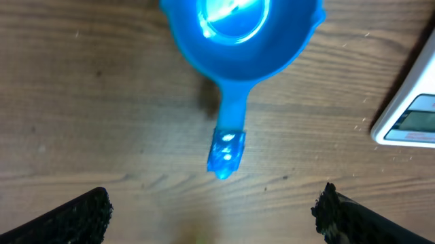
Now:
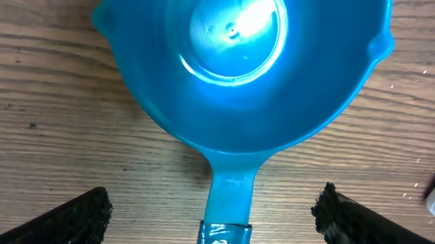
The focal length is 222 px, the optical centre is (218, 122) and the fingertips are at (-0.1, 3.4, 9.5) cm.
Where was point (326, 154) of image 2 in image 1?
[299, 96]
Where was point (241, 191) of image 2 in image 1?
[239, 106]
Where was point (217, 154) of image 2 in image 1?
[225, 81]
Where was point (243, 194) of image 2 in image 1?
[240, 109]
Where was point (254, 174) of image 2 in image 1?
[247, 94]
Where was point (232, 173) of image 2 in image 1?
[234, 93]
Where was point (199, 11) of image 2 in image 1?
out of view
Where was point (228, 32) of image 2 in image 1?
[230, 7]
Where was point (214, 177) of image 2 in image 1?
[223, 96]
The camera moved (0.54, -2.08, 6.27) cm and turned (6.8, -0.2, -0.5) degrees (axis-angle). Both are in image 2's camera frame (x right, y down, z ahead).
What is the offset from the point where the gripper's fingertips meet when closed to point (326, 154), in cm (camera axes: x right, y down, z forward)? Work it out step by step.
In image 1: (299, 96)
Lens distortion: small
Corrected for the turn = (299, 96) rotated by (-6.8, 0.2, 0.5) degrees = (299, 123)
Disparity in y = 123 - 154 = -31 px
Pixels from centre = 123 - 122 = 1 px
Depth = (focal length * move down - pixels from centre * move ahead) / disparity = (222 * (-2.08) - 1 * 6.27) / (-31) = (-461.76 - 6.27) / (-31) = -468.03 / (-31) = 15.1 cm
Right of the camera = (x - centre x) * depth / focal length = (326 - 218) * 15.1 / 222 = 7.3 cm
Down from the camera = (y - centre y) * depth / focal length = (154 - 122) * 15.1 / 222 = 2.2 cm
From the fingertips = (right, down, depth) - fingertips = (7.3, 2.2, 15.1) - (-0.1, 3.4, 9.5) = (7.4, -1.2, 5.6) cm
Between the fingers? no
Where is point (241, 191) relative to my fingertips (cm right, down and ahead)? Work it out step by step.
In image 1: (239, 106)
Lens distortion: small
Corrected for the turn = (239, 106) rotated by (-6.8, 0.2, 0.5) degrees = (240, 133)
Disparity in y = 133 - 191 = -58 px
Pixels from centre = 133 - 122 = 11 px
Depth = (focal length * move down - pixels from centre * move ahead) / disparity = (222 * (-2.08) - 11 * 6.27) / (-58) = (-461.76 - 68.97) / (-58) = -530.73 / (-58) = 9.2 cm
Right of the camera = (x - centre x) * depth / focal length = (241 - 218) * 9.2 / 222 = 1.0 cm
Down from the camera = (y - centre y) * depth / focal length = (191 - 122) * 9.2 / 222 = 2.9 cm
From the fingertips = (right, down, depth) - fingertips = (1.0, 2.9, 9.2) - (-0.1, 3.4, 9.5) = (1.1, -0.5, -0.3) cm
Between the fingers? yes
